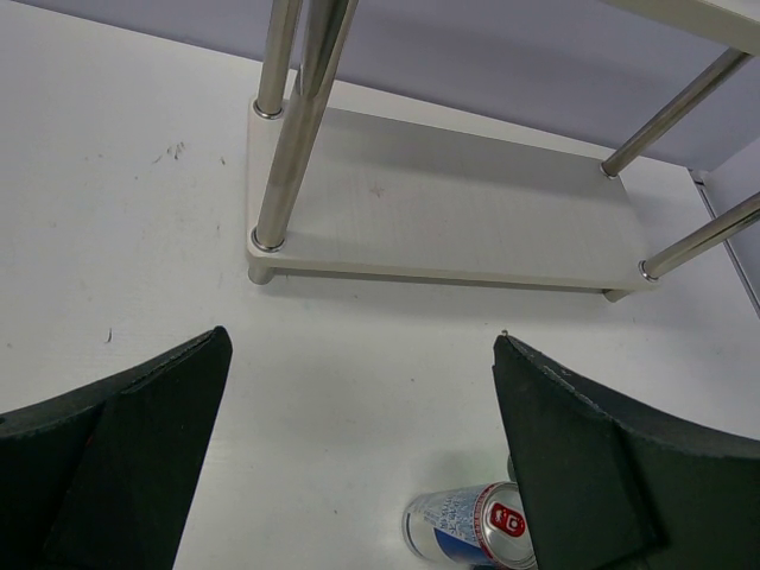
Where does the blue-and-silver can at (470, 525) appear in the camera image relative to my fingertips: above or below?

The blue-and-silver can at (470, 525) appears below the fingertips in the camera image.

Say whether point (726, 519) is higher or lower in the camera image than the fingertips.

Point (726, 519) is lower in the camera image.

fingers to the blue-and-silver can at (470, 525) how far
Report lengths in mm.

Estimated at 219 mm.

